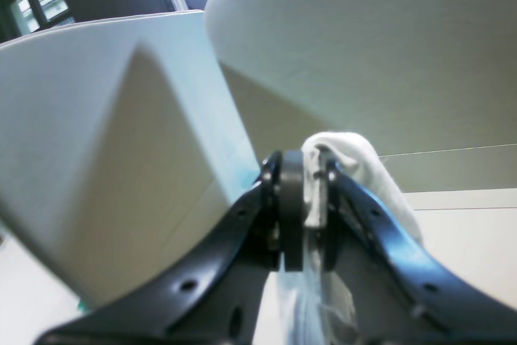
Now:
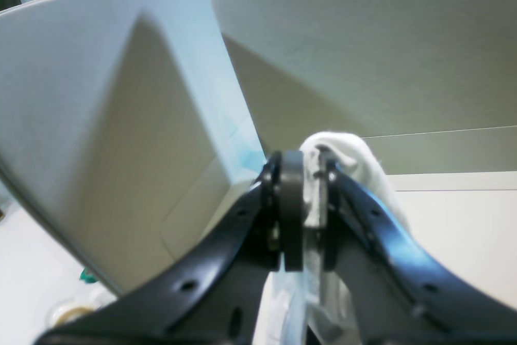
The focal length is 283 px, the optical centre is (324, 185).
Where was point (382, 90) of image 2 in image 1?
[378, 111]
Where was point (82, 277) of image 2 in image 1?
[78, 308]
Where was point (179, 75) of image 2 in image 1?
[176, 101]
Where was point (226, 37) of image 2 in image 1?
[222, 64]
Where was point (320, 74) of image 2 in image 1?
[316, 97]
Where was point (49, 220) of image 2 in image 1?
[44, 253]
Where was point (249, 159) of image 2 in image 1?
[247, 179]
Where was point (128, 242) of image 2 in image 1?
[125, 271]
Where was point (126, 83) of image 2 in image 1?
[124, 112]
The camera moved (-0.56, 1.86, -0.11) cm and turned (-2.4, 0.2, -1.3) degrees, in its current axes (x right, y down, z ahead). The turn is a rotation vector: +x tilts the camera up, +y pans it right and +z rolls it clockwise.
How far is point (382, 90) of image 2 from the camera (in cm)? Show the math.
Match in image 1: (378, 111)
Lens distortion: small
With the camera's turn undone = (378, 111) rotated by (2.4, -0.2, 1.3) degrees = (379, 99)
Disparity in y = 99 - 90 = 9 px, too small to triangulate
Depth ≈ 52.1 cm
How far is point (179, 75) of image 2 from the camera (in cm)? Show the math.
Match in image 1: (176, 101)
Lens distortion: small
With the camera's turn undone = (176, 101) rotated by (2.4, -0.2, 1.3) degrees = (175, 84)
Disparity in y = 84 - 75 = 9 px, too small to triangulate
Depth ≈ 53.1 cm
